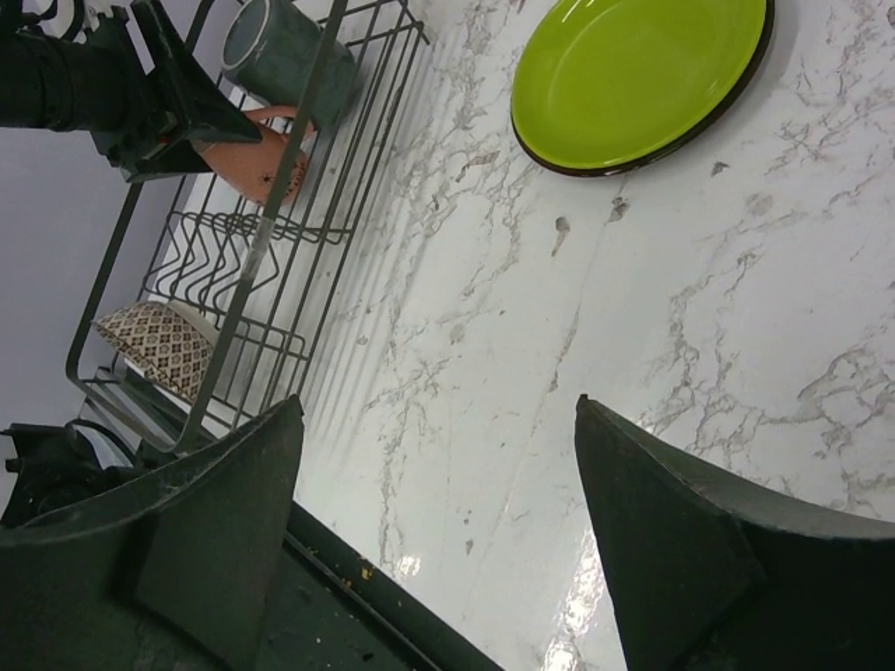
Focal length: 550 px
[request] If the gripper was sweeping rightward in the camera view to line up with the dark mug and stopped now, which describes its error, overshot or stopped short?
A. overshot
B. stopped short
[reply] A
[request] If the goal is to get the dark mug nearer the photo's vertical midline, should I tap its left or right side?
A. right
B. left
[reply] B
